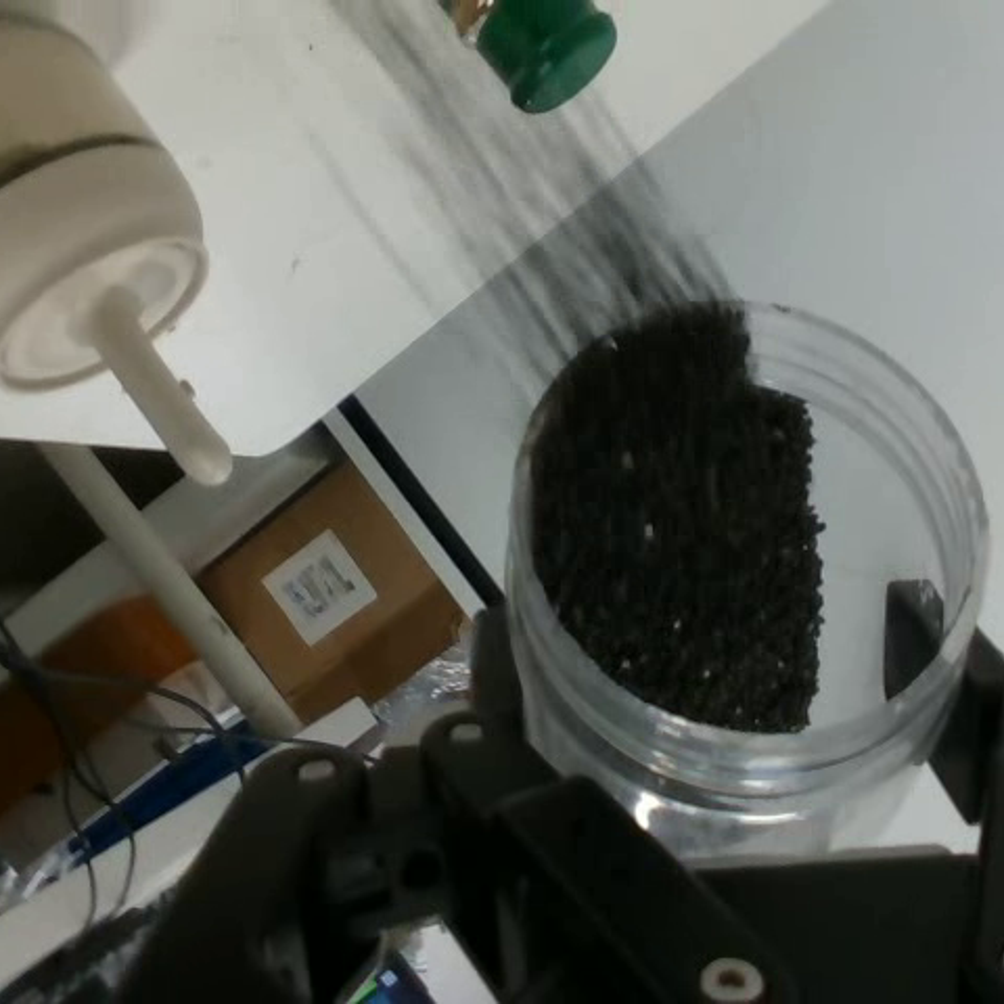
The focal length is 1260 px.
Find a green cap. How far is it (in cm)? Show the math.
Location: (544, 47)
Edge pixels: (484, 56), (609, 56)
Span in pixels = 609 − 484 = 125 px
Physical span ≈ 3.6 cm
Depth = focal length × physical span / span in pixels = 1260 × 3.6 / 125 = 36.3 cm
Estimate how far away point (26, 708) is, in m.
1.352
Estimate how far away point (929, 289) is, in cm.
95.4
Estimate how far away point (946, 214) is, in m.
0.942
